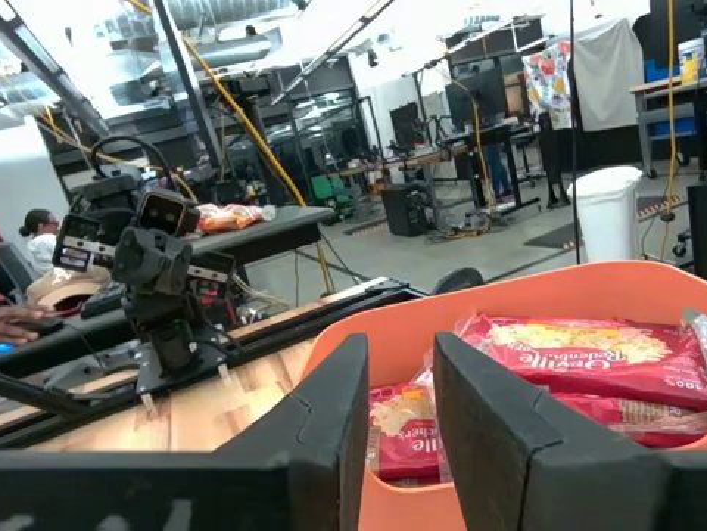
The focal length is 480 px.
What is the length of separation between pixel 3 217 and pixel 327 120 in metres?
3.115

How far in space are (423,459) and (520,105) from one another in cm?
410.3

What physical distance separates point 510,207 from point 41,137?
4.225 meters

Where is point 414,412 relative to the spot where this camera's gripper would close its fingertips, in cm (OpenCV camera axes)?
(3.6, 9.6, 26.5)

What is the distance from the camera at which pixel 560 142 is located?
149.11 inches

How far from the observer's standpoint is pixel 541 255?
2963 mm

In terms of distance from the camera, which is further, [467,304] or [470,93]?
[470,93]

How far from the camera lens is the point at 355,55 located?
16.159 feet

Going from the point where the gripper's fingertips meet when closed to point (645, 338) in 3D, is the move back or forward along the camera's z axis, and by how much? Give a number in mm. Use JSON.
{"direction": "forward", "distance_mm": 201}

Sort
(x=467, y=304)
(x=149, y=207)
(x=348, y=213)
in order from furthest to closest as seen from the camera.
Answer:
(x=348, y=213), (x=149, y=207), (x=467, y=304)

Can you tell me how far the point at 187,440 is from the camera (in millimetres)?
522

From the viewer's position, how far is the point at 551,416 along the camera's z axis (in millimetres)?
65

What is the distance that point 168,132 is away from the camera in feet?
15.086

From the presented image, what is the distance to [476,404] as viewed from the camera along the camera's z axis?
7.9cm

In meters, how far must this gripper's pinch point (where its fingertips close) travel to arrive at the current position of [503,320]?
0.286

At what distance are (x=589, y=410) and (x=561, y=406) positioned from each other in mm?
222

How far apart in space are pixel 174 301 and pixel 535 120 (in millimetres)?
3827

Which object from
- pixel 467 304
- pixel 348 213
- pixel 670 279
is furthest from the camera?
pixel 348 213

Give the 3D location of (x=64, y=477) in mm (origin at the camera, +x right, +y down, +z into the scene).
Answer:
(-21, 15, 34)

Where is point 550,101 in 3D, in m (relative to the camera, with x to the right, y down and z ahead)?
(1.576, -1.315, 3.773)

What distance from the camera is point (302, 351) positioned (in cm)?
68.4

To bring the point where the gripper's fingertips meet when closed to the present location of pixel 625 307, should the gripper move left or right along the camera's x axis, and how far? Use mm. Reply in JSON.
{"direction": "right", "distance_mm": 189}

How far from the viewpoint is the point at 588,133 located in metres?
3.870

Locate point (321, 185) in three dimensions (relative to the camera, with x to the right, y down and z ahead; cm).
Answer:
(-33.3, -85.0, 506.7)

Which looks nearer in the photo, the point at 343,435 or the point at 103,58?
the point at 343,435

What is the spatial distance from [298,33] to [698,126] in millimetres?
3636

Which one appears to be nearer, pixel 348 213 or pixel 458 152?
pixel 458 152
